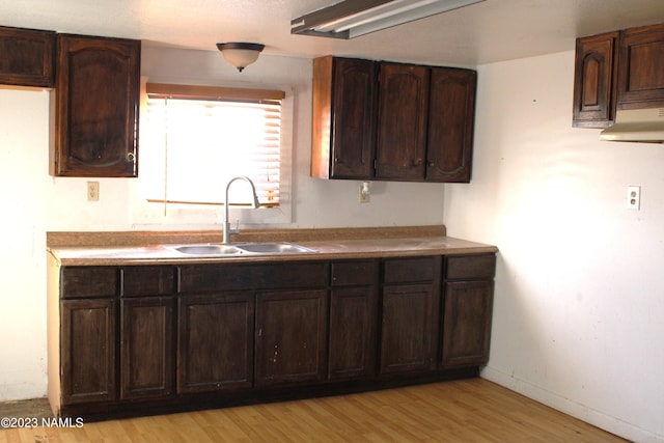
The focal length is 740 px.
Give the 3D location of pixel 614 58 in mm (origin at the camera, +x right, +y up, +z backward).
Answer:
(1373, 791, -3615)

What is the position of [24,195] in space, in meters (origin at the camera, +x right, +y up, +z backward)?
(-1.70, 0.14, -4.11)

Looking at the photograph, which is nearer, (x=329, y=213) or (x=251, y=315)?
(x=251, y=315)

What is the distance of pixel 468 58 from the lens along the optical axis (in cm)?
464

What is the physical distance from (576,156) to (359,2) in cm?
185

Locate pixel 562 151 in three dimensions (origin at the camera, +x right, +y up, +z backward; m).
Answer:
(1.34, 0.40, -4.32)

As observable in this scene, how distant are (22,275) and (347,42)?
2.21 metres

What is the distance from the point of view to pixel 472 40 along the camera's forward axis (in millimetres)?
4000

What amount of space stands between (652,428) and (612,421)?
24 centimetres

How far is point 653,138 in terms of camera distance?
3.28 m

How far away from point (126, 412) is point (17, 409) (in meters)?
0.63

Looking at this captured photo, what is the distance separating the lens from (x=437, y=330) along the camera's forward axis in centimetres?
469

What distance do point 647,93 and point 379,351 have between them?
2.10 meters

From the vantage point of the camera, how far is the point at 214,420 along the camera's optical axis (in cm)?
396

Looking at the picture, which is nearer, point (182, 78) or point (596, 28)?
point (596, 28)

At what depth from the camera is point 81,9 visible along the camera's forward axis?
333cm

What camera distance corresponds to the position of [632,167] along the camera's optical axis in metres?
3.88

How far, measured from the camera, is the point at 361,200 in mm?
5023

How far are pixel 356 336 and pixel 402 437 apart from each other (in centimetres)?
77

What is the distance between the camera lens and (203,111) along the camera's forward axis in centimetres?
450
